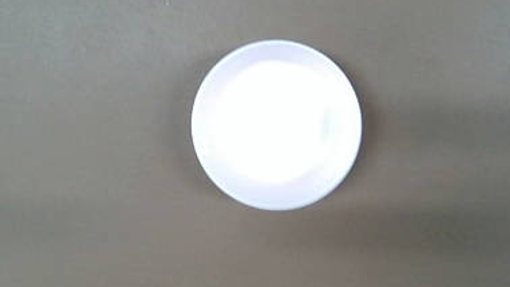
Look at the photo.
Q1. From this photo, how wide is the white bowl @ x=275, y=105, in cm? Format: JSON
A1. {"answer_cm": 12.2}

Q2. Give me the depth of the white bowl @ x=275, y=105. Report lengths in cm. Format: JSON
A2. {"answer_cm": 40.7}

